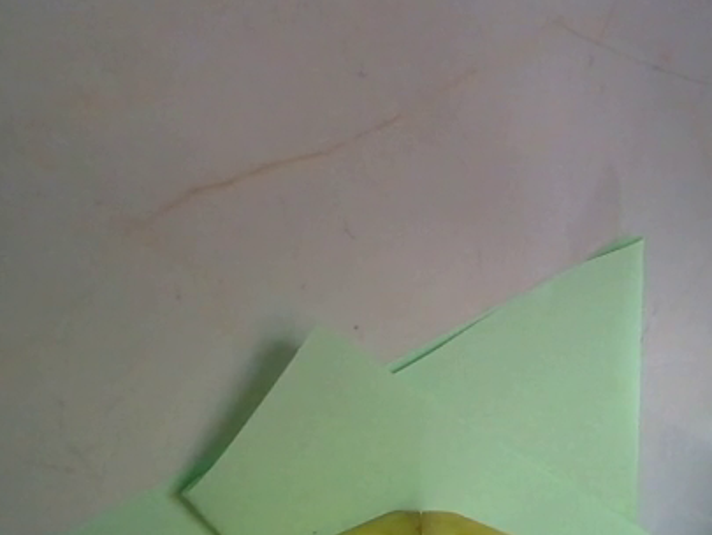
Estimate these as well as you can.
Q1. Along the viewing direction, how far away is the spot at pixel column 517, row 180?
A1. Close to 0.086 metres.

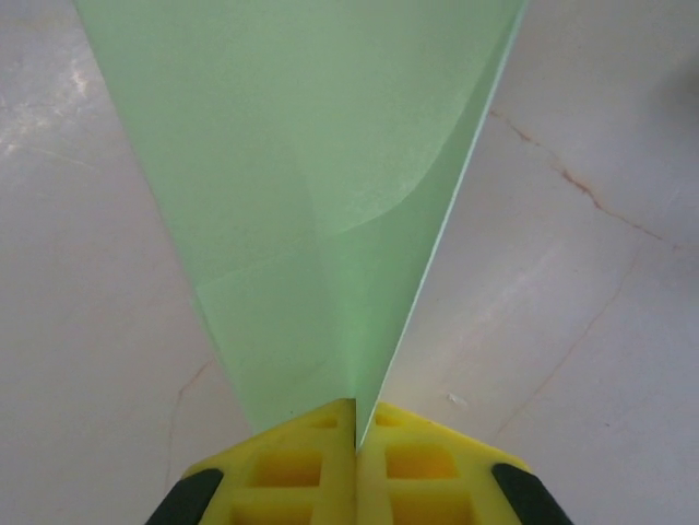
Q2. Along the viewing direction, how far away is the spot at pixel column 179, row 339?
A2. Close to 0.096 metres.

